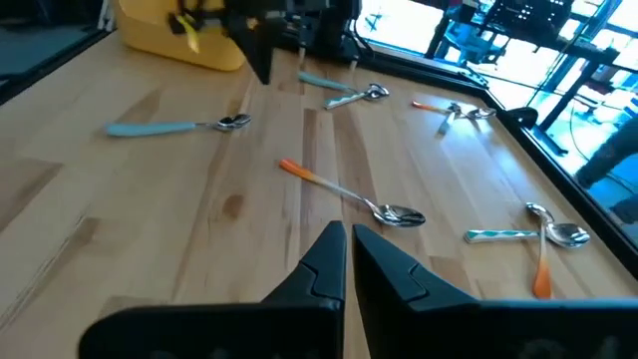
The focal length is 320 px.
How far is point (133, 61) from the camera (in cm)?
46.2
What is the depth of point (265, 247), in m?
0.283
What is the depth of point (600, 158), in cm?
283.7
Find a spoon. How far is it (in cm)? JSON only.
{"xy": [121, 130], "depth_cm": 33.7}
